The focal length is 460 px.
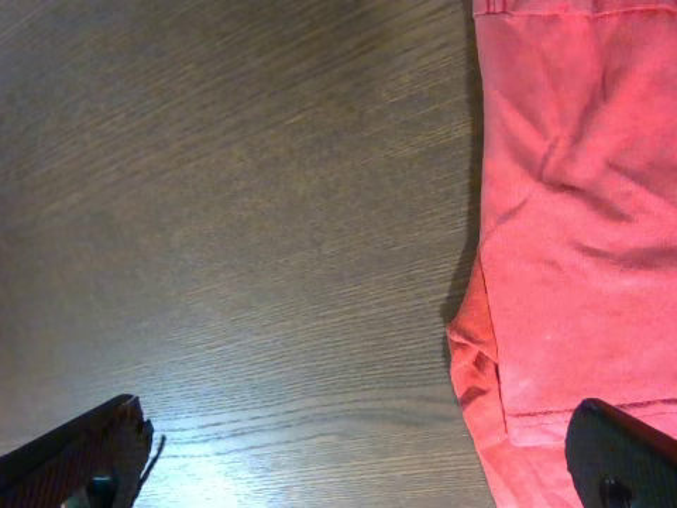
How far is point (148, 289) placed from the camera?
0.913ft

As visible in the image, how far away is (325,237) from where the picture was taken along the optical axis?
0.23m

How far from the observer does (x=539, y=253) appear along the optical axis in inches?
7.53

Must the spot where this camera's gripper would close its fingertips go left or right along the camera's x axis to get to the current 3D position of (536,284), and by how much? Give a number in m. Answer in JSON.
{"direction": "right", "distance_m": 0.083}

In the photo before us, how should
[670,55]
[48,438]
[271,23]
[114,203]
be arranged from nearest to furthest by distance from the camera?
[48,438]
[670,55]
[271,23]
[114,203]

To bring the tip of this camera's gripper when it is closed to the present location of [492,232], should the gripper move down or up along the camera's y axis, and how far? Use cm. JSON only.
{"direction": "up", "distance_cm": 4.4}

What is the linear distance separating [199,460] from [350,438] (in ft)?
0.36

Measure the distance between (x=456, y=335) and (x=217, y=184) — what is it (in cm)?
14.4

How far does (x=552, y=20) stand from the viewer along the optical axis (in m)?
0.17

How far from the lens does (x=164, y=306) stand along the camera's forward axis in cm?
27.7

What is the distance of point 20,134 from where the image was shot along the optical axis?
282mm

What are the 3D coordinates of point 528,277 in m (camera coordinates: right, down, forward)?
(0.083, 0.010, 0.195)

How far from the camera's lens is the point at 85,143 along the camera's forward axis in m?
0.27

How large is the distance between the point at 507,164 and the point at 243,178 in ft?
0.43

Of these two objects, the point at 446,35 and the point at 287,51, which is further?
the point at 287,51

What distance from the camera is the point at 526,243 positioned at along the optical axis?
19.1cm

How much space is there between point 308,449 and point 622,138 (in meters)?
0.23

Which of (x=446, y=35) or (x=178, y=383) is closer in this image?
(x=446, y=35)

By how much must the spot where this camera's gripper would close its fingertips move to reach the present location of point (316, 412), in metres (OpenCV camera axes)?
(-0.016, 0.056, 0.166)

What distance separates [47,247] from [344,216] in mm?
203

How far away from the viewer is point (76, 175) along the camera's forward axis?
27.5 cm

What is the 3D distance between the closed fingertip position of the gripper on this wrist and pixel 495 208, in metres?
0.13

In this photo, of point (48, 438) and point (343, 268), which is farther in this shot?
point (343, 268)

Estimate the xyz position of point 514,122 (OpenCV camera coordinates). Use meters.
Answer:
(0.070, -0.053, 0.179)

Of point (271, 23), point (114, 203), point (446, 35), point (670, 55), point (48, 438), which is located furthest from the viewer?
point (114, 203)

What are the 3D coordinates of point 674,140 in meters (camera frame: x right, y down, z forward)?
(0.126, -0.042, 0.164)

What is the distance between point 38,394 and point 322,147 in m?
0.28
